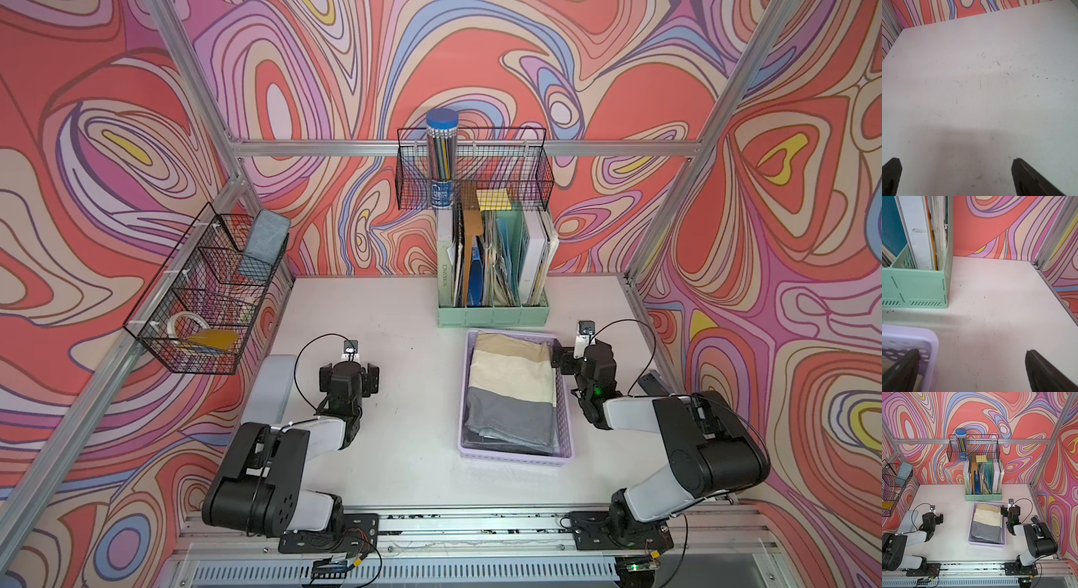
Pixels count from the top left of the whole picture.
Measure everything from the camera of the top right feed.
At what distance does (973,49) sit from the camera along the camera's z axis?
0.903ft

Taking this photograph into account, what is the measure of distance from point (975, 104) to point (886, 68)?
0.264 m

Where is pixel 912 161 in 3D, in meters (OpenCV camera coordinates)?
(-0.094, 0.084, 0.151)

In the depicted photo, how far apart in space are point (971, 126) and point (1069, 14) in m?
0.327

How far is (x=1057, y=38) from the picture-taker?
0.891 ft

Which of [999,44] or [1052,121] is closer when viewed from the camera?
[1052,121]

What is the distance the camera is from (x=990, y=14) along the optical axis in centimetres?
37.3

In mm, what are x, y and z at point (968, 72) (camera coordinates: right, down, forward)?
(-24, -47, 236)

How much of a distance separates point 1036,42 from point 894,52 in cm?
36.7

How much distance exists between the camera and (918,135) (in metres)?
0.170

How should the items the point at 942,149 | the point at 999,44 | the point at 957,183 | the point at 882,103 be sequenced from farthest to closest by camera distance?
1. the point at 999,44
2. the point at 882,103
3. the point at 942,149
4. the point at 957,183

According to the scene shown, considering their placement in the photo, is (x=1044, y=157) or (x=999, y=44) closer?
(x=1044, y=157)

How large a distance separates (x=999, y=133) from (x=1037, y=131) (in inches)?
1.79

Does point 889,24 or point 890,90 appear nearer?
point 890,90

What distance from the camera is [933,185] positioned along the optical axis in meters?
0.137

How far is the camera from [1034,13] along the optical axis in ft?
1.120

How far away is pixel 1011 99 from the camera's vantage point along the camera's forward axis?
19.8cm

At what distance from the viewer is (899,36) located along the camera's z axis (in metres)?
0.371

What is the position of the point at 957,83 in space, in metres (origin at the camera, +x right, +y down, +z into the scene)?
(-0.044, -0.026, 0.222)

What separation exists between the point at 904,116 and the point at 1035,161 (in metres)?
0.203

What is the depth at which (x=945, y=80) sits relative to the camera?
22.9 cm

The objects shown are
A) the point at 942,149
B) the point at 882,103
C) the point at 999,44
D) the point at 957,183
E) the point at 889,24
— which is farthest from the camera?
the point at 889,24

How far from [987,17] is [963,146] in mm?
351
